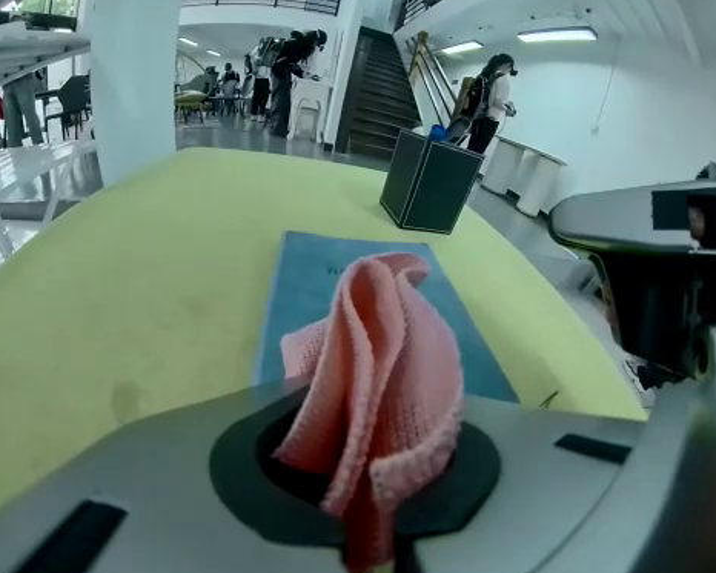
### The spot at 414,252 farther than the spot at 246,274 by?
5.4cm

### how far is it the pink cloth located at 381,374 to the spot at 414,252
16.6cm

### Along the viewing direction, how far away is the spot at 179,94?
81.2cm

### Depth to the pink cloth located at 381,374, please.
7.7cm

### distance camera the spot at 172,117
61.2cm

### Calculate the distance from the spot at 246,274 to the spot at 179,94.
152.4cm

